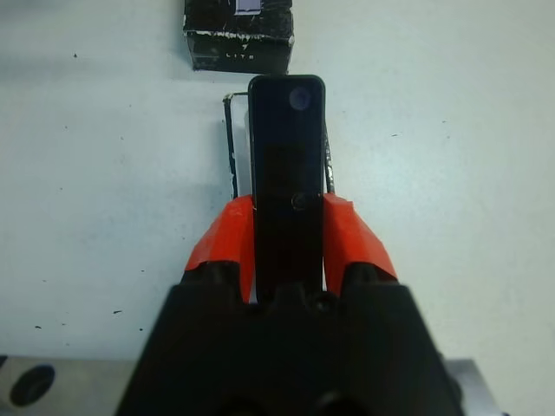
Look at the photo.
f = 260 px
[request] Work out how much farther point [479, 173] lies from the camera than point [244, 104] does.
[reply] ~1.5 in
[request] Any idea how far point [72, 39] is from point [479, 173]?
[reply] ~9.9 in
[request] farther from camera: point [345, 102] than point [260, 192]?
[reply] yes
